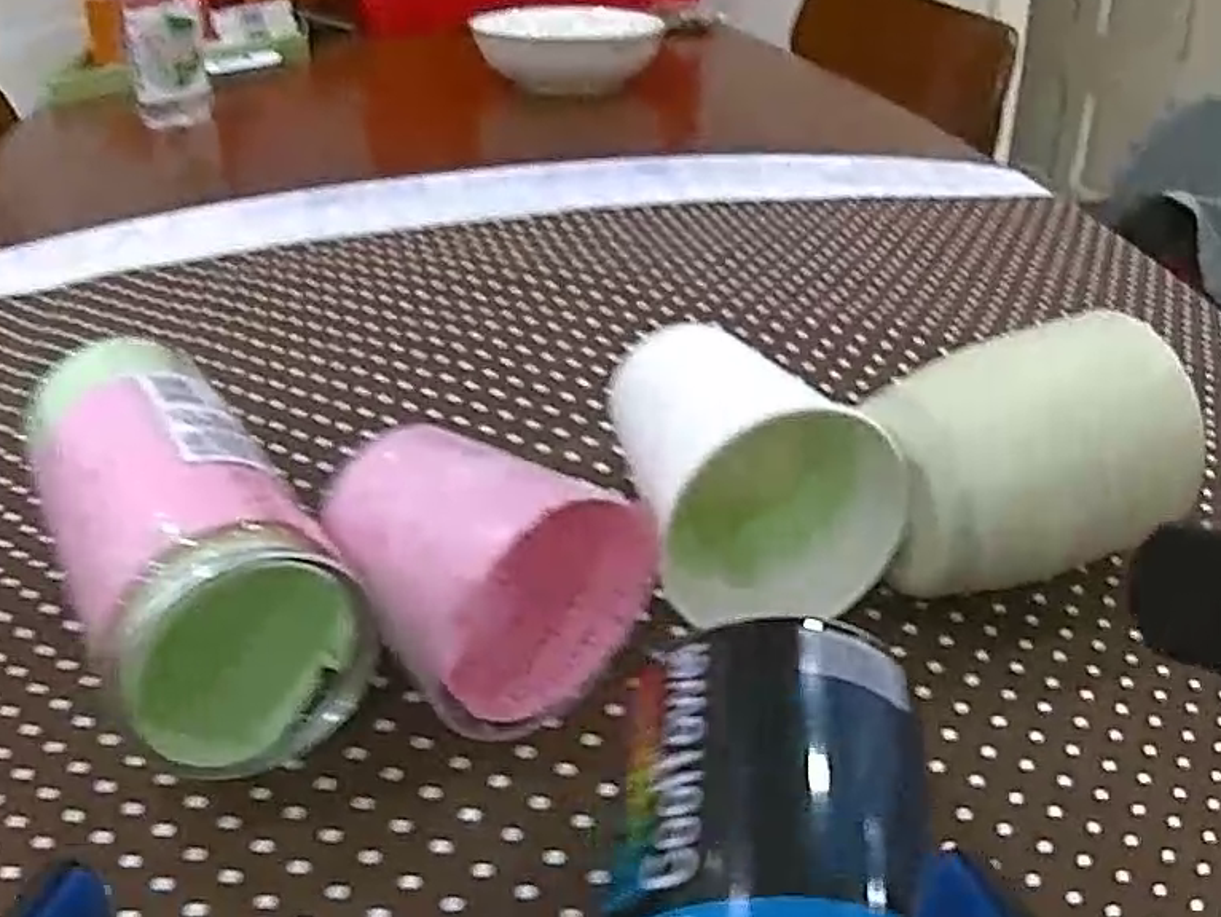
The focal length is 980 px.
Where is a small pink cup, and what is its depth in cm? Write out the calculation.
Pixel: (512, 578)
Endpoints: (430, 698), (521, 460)
Size in pixels = √((521 − 430)² + (698 − 460)²) = 255 px
Actual size ≈ 6.2 cm
Depth = focal length × actual size ÷ size in pixels = 980 × 6.2 ÷ 255 = 23.8 cm
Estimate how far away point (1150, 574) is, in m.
0.115
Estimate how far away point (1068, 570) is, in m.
0.267
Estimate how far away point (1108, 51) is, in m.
1.787
